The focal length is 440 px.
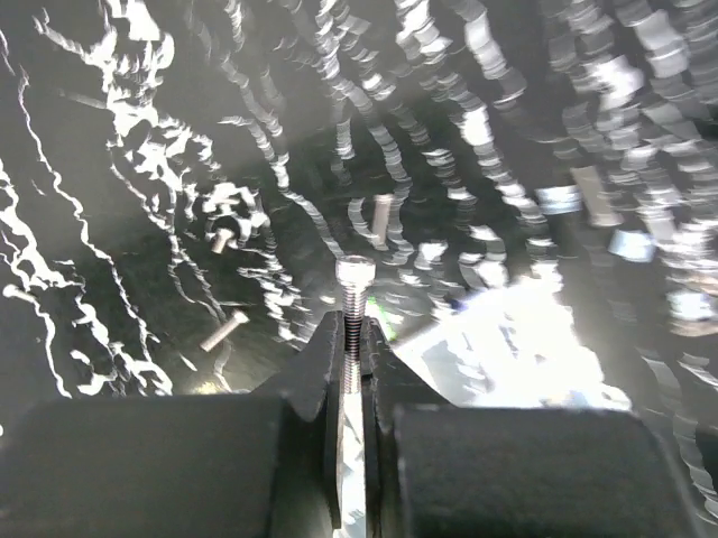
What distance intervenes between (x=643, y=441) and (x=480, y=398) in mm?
300

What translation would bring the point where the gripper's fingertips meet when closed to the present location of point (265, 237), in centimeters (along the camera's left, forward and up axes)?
(6.4, 15.4, 4.4)

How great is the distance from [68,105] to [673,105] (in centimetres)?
45.5

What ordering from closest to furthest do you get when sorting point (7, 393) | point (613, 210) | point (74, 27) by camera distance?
point (7, 393) < point (74, 27) < point (613, 210)

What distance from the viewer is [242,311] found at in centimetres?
29.8

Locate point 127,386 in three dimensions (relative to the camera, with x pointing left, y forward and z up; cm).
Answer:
(15.4, 28.6, -7.4)

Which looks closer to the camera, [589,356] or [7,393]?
[7,393]

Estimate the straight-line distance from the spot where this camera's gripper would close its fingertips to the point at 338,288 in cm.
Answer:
15.8

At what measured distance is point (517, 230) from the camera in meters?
0.327

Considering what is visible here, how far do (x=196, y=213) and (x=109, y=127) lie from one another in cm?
8.3

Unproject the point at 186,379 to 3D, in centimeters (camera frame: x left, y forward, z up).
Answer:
(11.6, 29.0, -7.1)

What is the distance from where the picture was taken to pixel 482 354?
31.7cm

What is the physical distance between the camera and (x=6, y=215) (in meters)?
0.283

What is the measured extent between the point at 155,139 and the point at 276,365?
0.578 ft

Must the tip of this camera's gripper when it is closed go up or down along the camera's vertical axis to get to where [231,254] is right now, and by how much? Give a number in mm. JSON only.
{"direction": "up", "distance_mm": 32}

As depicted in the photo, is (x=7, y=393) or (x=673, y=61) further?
(x=673, y=61)

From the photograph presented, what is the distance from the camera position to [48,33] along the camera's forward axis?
0.294 meters

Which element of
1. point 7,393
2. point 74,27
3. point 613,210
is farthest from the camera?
point 613,210

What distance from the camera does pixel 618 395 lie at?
328 millimetres

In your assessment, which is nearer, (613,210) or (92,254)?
(92,254)

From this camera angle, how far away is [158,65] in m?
0.302

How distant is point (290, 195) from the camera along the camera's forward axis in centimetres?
30.7

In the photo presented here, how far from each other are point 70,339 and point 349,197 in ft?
0.683

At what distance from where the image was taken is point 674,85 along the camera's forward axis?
0.351 m

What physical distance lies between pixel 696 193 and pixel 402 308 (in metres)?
0.259

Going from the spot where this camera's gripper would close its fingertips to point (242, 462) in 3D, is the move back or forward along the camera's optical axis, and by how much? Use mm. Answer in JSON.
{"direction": "back", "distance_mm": 105}

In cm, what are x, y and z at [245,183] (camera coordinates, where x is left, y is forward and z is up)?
(8.0, 30.4, 6.3)
